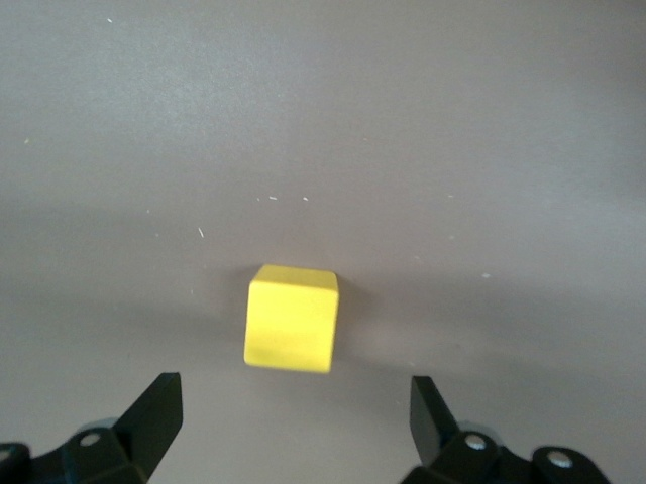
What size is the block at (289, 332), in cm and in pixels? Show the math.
True size ~ 6.3 cm
Endpoints: (286, 369), (296, 267)
Apparent size = sqrt((296 - 286)**2 + (369 - 267)**2) = 102 px
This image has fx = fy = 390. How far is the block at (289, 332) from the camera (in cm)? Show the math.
Depth = focal length * true size / apparent size = 390 * 6.3 / 102 = 24.1 cm
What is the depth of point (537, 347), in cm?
26.5
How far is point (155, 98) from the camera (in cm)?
24.6
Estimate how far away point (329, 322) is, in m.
0.222
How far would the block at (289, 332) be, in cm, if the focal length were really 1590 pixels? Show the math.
Depth = focal length * true size / apparent size = 1590 * 6.3 / 102 = 98.2 cm
